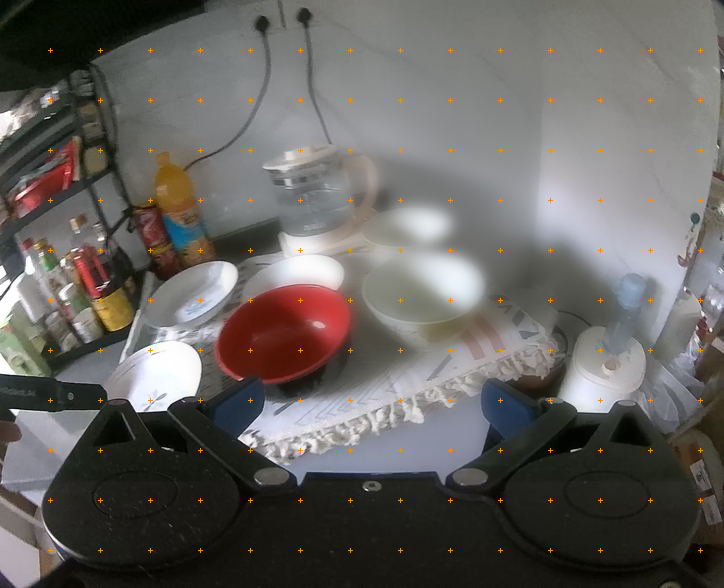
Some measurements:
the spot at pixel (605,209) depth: 0.759 meters
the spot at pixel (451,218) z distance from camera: 0.943 meters
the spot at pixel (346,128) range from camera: 0.706 meters
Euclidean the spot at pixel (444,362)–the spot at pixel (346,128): 0.574 meters
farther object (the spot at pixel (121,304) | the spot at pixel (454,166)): the spot at pixel (454,166)
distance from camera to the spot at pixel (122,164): 0.545 meters
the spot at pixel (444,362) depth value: 0.413 meters
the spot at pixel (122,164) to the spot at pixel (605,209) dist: 1.224 meters
